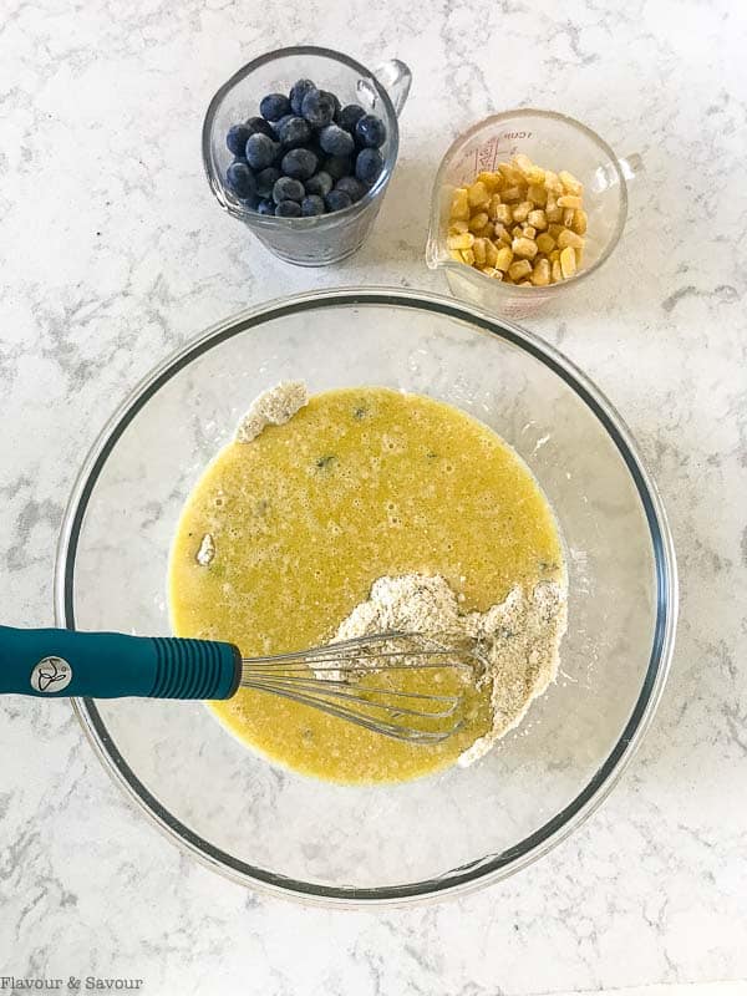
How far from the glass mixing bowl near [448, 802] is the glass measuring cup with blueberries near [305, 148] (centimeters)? approximately 29.1 centimetres
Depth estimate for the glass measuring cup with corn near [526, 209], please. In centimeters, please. approximately 63.6 centimetres
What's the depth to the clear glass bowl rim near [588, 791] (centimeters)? approximately 63.0 centimetres
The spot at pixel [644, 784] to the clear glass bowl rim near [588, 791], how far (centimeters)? approximately 3.7 centimetres
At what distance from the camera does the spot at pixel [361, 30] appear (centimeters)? approximately 67.4 centimetres
